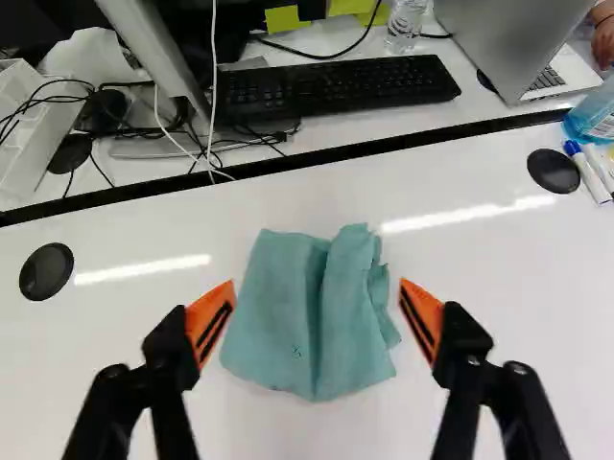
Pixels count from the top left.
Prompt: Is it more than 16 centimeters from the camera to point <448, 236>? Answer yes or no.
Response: yes

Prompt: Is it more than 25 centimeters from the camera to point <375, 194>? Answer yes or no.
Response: yes

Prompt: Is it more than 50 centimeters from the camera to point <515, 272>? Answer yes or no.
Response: no

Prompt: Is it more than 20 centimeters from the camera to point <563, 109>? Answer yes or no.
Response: yes

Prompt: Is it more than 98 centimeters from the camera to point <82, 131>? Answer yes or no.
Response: no

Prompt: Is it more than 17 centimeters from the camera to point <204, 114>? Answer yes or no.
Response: yes

